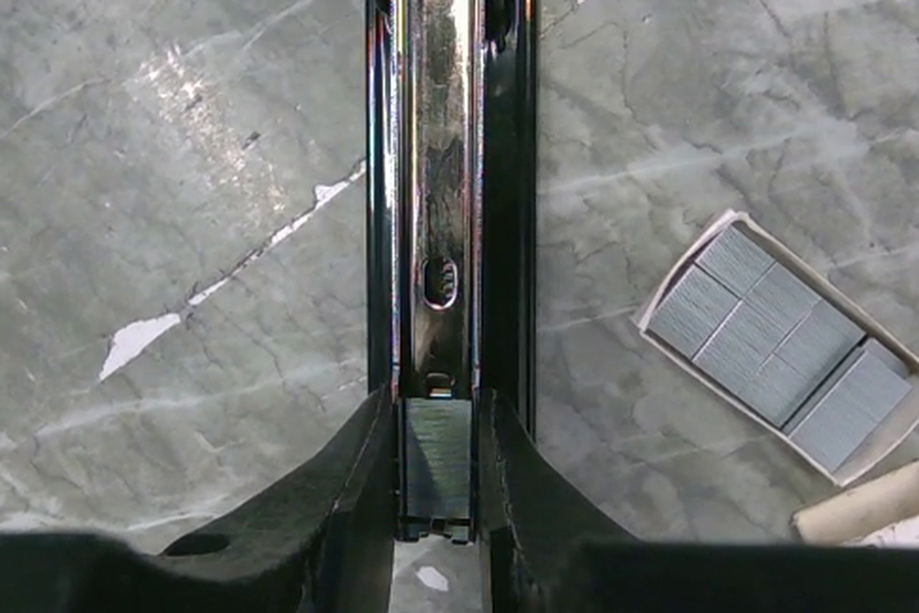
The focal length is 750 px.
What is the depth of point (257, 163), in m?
0.156
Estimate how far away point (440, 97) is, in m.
0.130
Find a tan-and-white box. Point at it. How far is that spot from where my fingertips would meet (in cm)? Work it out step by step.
Where the fingertips would meet: at (438, 411), depth ≈ 14.9 cm
Tan-and-white box: at (910, 412), depth ≈ 15.0 cm
Forward = object depth − fingertip depth = 15.0 − 14.9 = 0.1 cm
Right of the fingertips ≈ 9.6 cm
Down from the fingertips ≈ 0.0 cm
Total distance = √(forward² + right² + down²) = √(0.1² + 9.6² + 0.0²) = 9.6 cm
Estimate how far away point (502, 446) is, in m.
0.112
